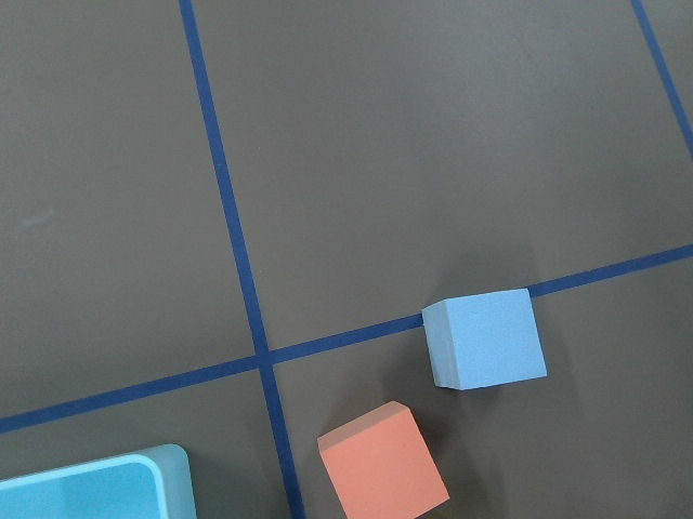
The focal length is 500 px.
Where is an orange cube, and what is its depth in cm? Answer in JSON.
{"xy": [376, 456], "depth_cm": 31.2}
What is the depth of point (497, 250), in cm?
40.6
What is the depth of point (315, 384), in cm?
37.3
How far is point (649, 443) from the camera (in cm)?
38.9
